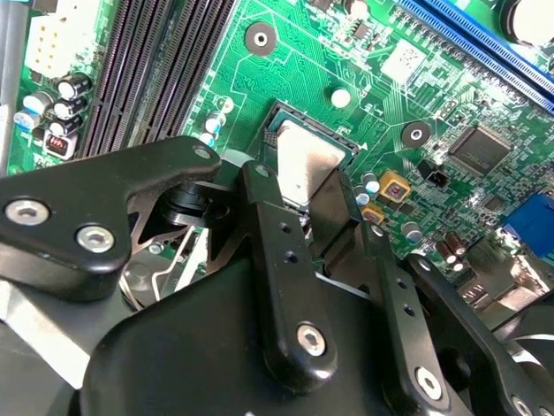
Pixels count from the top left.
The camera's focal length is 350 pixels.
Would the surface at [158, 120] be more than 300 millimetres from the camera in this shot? no
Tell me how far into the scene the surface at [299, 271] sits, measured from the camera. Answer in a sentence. The surface at [299, 271] appears at a camera distance of 82 millimetres.
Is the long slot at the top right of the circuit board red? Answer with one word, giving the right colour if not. Blue
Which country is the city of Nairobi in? Kenya
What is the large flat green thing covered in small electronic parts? A circuit board
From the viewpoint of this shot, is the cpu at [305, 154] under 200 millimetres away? yes
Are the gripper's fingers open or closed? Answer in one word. Open
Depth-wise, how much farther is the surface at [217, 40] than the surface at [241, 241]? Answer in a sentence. The distance from the camera to the surface at [217, 40] minus the distance to the surface at [241, 241] comes out to 27 millimetres.
